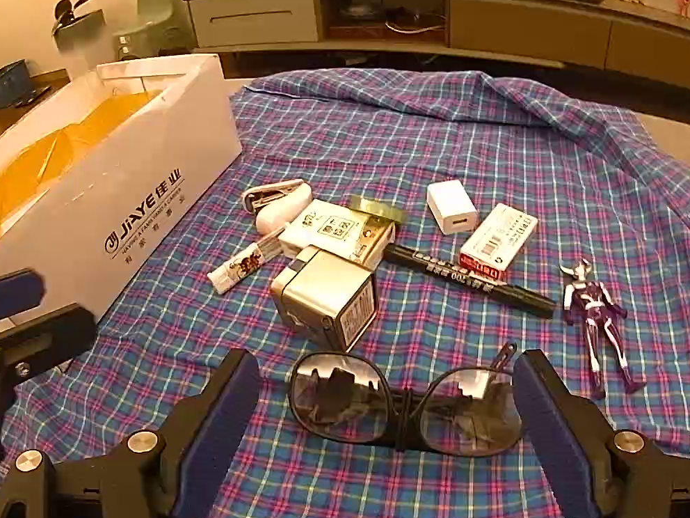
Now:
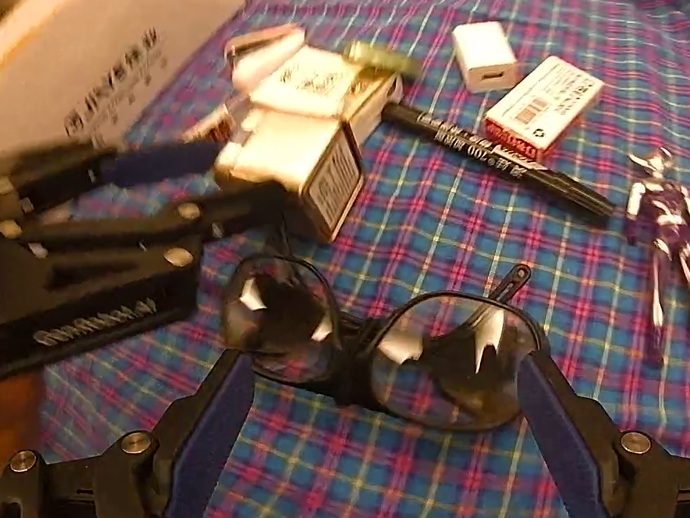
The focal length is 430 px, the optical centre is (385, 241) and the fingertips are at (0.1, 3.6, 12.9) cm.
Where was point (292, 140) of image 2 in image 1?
[329, 273]
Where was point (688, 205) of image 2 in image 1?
[605, 294]
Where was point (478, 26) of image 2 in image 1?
[445, 184]
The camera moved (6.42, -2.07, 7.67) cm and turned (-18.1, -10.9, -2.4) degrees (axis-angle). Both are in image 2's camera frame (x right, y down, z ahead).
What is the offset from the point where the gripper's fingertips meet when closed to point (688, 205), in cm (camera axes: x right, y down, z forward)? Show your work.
Same point in image 1: (605, 294)
Lens distortion: too large to triangulate
Depth by eye ≈ 17.5 cm
Right of the camera ≈ 15.2 cm
Down from the camera ≈ -1.8 cm
From the fingertips = (right, down, depth) − fingertips = (15.2, -1.8, 17.5) − (0.1, 3.6, 12.9) = (15.1, -5.4, 4.6) cm
Between the fingers? no
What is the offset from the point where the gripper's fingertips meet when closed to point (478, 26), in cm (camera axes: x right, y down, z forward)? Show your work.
Same point in image 1: (445, 184)
Lens distortion: too large to triangulate
Depth by eye ≈ 24.1 cm
Right of the camera ≈ 5.8 cm
Down from the camera ≈ -13.5 cm
From the fingertips = (right, down, depth) − fingertips = (5.8, -13.5, 24.1) − (0.1, 3.6, 12.9) = (5.7, -17.1, 11.2) cm
Between the fingers? no
